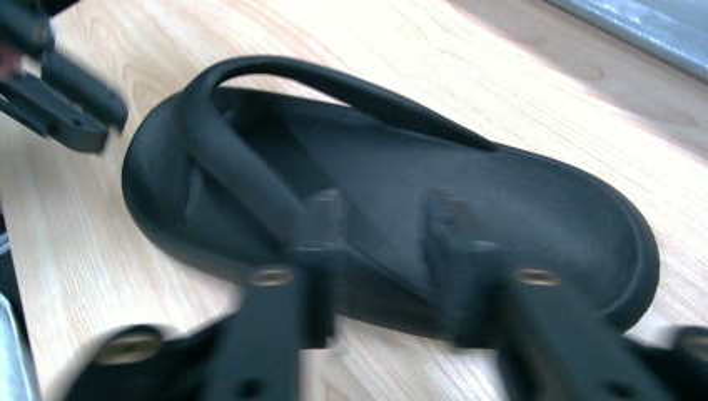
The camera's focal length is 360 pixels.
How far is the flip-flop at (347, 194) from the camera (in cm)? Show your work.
Actual size: about 26.9 cm
Opposite edges: (140, 129), (654, 291)
Size in the image = sqrt((654 - 140)^2 + (291 - 129)^2) = 539 px
Depth = focal length * actual size / size in the image = 360 * 26.9 / 539 = 18.0 cm
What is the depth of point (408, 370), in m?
0.160
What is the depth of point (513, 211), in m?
0.165
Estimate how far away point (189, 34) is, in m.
0.307
